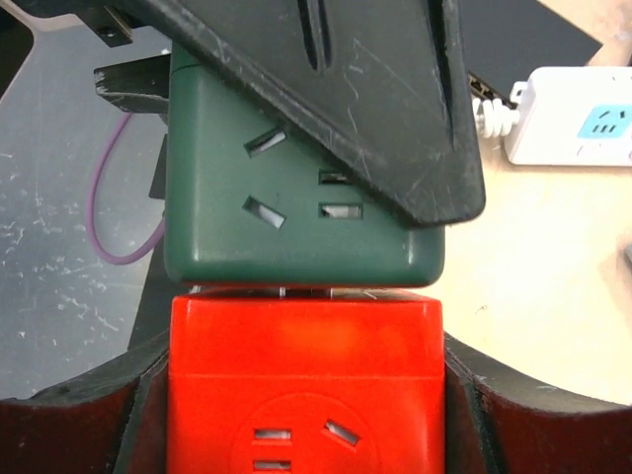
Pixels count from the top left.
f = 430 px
Prompt: What's the camera depth reading for point (498, 271) (cm)?
Response: About 36.0cm.

Prompt: What distance is point (339, 330) from the camera at (cm)?
Response: Its depth is about 9.0cm.

Prompt: Would point (399, 245) be more than 14cm from the camera in this shot?
Response: nope

